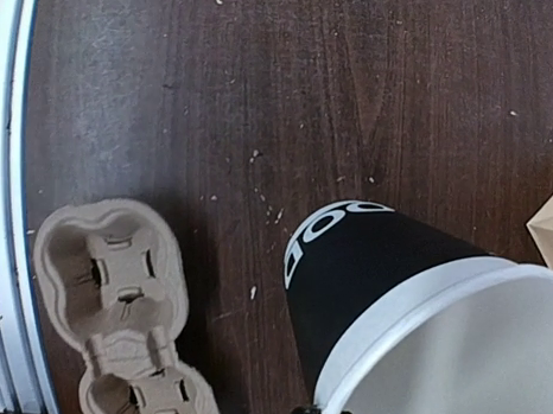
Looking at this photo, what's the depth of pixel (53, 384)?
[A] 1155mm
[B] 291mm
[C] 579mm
[B] 291mm
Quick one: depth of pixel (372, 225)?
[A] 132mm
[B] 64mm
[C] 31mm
[A] 132mm
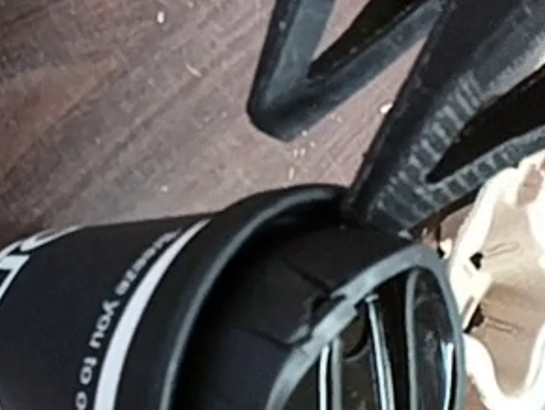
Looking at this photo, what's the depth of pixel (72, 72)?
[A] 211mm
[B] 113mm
[A] 211mm
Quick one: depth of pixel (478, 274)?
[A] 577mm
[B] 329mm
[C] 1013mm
[B] 329mm
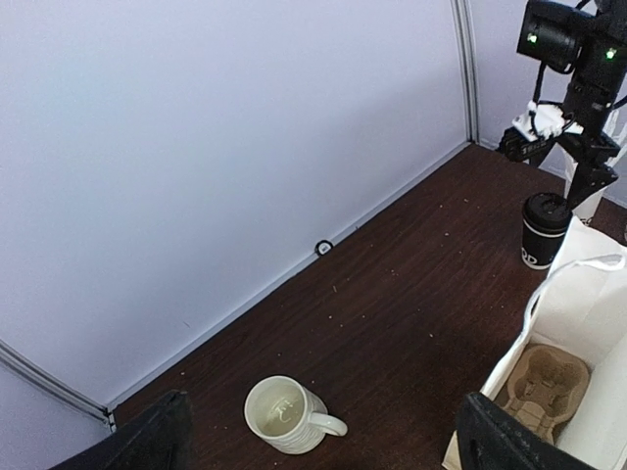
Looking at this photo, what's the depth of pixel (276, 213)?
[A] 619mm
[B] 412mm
[A] 619mm
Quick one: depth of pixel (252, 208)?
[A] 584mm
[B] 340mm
[A] 584mm
